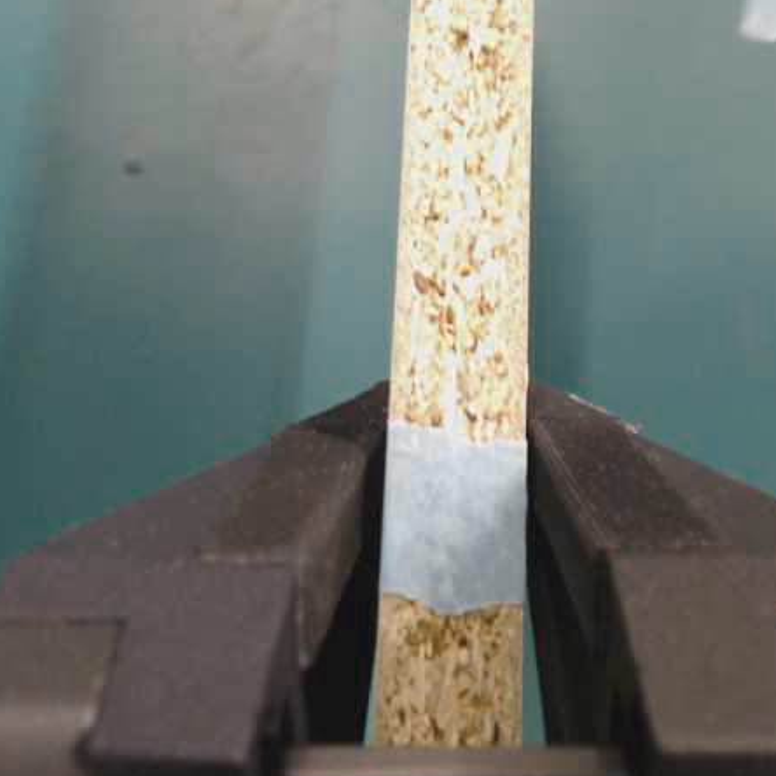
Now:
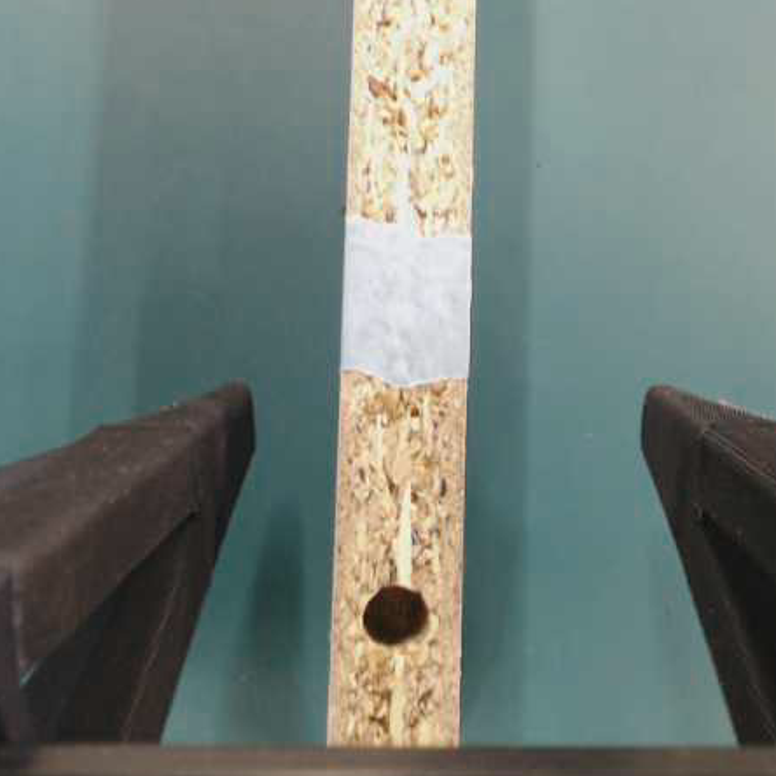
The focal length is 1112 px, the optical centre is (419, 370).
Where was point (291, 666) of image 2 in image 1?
out of view
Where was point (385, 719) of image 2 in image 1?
out of view
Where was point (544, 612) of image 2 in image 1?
out of view
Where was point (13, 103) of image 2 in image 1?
[373, 366]
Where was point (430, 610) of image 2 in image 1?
out of view
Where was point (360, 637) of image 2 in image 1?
out of view
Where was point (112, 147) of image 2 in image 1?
hidden
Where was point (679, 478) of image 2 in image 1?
on the gripper
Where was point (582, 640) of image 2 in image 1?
out of view
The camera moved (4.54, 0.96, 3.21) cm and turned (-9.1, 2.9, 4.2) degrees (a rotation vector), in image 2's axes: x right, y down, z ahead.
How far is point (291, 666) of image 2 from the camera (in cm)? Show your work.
In image 1: out of view, so can't triangulate
Depth ≈ 17.8 cm
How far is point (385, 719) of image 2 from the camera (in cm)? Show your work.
In image 1: out of view, so can't triangulate
Depth ≈ 13.4 cm
